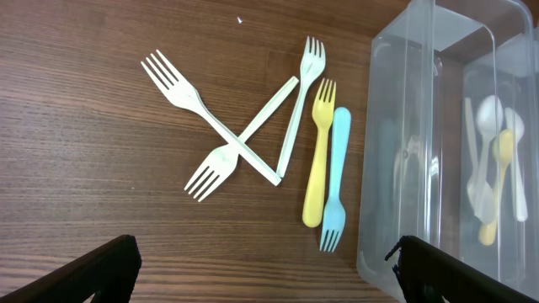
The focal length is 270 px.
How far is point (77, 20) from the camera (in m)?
0.250
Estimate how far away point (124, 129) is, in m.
0.247
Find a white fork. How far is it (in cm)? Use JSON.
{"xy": [217, 167], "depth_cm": 25.2}
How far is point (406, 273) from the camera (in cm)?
9.0
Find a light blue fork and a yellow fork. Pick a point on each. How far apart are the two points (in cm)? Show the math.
Light blue fork: at (333, 210), depth ≈ 28.5 cm
Yellow fork: at (324, 101), depth ≈ 30.6 cm
Difference in the image plane ≈ 11.8 cm
Depth difference = 30.6 - 28.5 = 2.1 cm
Distance = √(difference in the image plane² + depth difference²) = √(11.8² + 2.1²) = 12.0 cm
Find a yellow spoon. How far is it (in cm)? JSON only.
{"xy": [506, 138], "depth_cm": 34.4}
